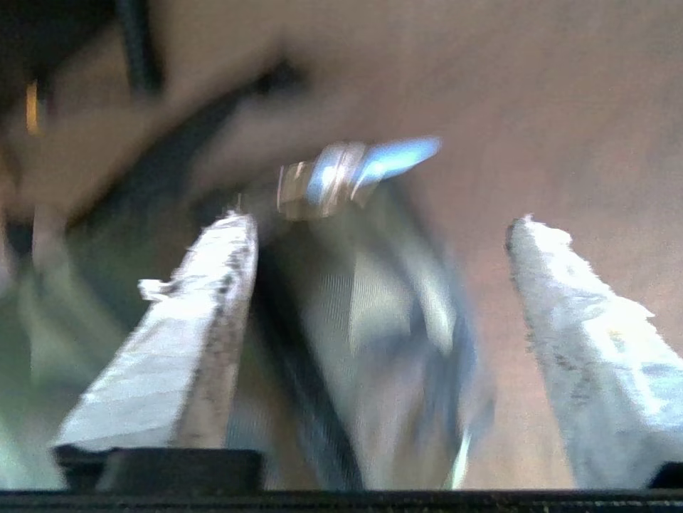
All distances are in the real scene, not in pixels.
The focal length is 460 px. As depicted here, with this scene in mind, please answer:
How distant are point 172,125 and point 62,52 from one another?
0.106 m

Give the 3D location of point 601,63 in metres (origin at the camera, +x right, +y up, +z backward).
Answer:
(0.126, 0.093, -0.219)

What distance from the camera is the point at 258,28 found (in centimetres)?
30.4

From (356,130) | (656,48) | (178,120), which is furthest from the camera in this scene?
(178,120)

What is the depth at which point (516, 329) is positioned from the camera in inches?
10.91

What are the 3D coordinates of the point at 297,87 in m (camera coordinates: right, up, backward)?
(-0.029, 0.111, -0.303)

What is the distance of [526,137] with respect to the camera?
0.801ft

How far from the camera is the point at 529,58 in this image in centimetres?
23.3

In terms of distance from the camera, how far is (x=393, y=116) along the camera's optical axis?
0.277 meters

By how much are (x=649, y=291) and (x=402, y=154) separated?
0.505ft

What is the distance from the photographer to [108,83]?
0.386 meters

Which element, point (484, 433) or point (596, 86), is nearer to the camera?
point (596, 86)

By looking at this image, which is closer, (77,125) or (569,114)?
(569,114)

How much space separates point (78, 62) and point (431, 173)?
326mm

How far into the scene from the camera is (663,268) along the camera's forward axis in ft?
0.751

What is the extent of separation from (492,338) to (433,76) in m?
0.160

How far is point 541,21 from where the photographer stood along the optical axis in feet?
0.741

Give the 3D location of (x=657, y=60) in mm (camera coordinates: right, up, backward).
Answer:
(145, 90, -208)

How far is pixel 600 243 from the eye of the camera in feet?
0.787

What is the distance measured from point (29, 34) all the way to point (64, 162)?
0.485 ft

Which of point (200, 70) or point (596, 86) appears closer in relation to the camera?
point (596, 86)

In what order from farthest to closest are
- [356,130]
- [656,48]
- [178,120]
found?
[178,120], [356,130], [656,48]

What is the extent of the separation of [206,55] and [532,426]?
1.105 feet
